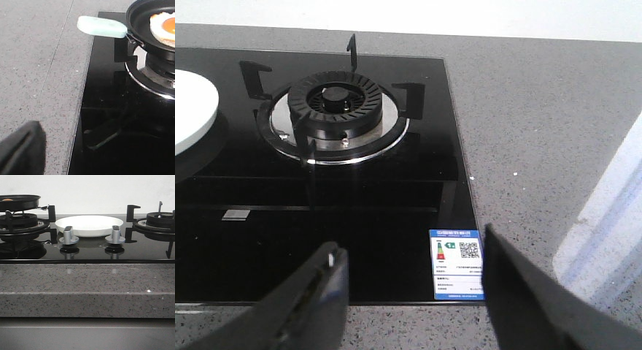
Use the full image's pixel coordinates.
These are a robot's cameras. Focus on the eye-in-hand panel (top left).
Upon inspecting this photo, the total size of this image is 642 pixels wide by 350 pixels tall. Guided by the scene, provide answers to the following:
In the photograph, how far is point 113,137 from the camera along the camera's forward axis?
1.191 ft

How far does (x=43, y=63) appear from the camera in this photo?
48.8 centimetres

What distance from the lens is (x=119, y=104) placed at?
0.404 metres

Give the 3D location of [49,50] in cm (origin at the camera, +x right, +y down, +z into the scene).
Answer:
(-6.4, -6.3, 51.4)

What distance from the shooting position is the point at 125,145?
0.353 meters

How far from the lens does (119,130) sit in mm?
370

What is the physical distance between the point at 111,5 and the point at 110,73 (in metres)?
0.241

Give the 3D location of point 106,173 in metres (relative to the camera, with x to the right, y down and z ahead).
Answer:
(0.022, 0.094, 0.327)

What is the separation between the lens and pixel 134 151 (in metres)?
0.346

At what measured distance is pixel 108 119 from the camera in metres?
0.385

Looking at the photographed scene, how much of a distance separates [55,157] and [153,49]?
17.5 cm

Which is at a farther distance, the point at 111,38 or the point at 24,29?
the point at 24,29

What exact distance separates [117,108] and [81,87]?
2.79 inches

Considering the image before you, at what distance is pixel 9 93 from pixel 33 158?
34.5cm

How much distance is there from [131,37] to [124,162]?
0.163m

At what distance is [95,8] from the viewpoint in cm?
62.6

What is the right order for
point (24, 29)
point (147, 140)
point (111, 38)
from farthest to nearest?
point (24, 29), point (111, 38), point (147, 140)

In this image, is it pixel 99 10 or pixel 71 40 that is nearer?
pixel 71 40

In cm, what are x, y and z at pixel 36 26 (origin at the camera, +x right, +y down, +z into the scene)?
(-9.7, -11.7, 57.8)

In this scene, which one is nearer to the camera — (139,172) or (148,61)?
(139,172)

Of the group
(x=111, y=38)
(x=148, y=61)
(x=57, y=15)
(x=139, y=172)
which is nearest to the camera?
(x=139, y=172)

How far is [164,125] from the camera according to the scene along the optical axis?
1.218 ft

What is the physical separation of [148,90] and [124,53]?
0.227ft
